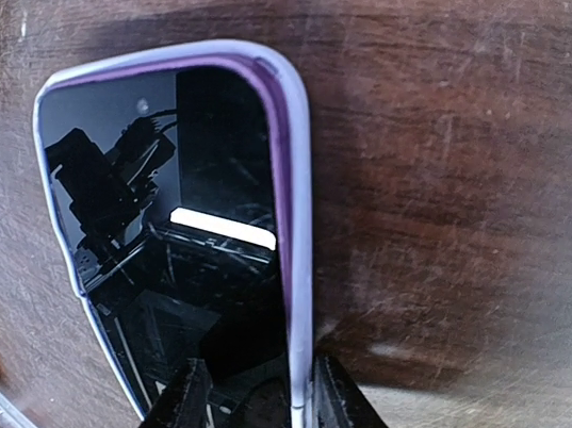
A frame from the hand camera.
Does the direction the gripper faces take it within 43 millimeters of the phone case located at 265,68? Return a boolean. false
I want to know how far the phone case located at 265,68 is from the camera. Give it in millimetres. Just the number. 66
